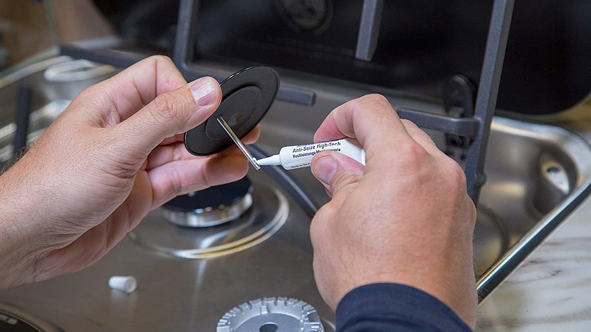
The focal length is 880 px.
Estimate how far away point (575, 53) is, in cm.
62.2
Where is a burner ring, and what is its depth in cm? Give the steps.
Position in the image: (217, 234)
Edges: (136, 243), (288, 214)
Span in the image = √((288 - 136)² + (243 - 214)²) = 155 px
Physical span ≈ 11.4 cm
Distance from the camera = focal length · physical span / span in the image = 880 · 11.4 / 155 = 64.7 cm
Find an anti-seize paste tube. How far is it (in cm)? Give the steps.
Position in the image: (311, 150)
Edges: (256, 160), (362, 147)
Span in the image = √((362 - 256)² + (160 - 147)²) = 107 px
Physical span ≈ 6.1 cm
Distance from the camera = focal length · physical span / span in the image = 880 · 6.1 / 107 = 50.2 cm
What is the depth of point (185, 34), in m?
0.675
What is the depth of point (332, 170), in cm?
48.7
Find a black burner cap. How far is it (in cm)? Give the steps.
Position in the image: (235, 109)
Edges: (193, 154), (274, 69)
Span in the image = √((274 - 193)² + (154 - 69)²) = 117 px
Physical span ≈ 7.2 cm
Distance from the camera = focal length · physical span / span in the image = 880 · 7.2 / 117 = 54.2 cm
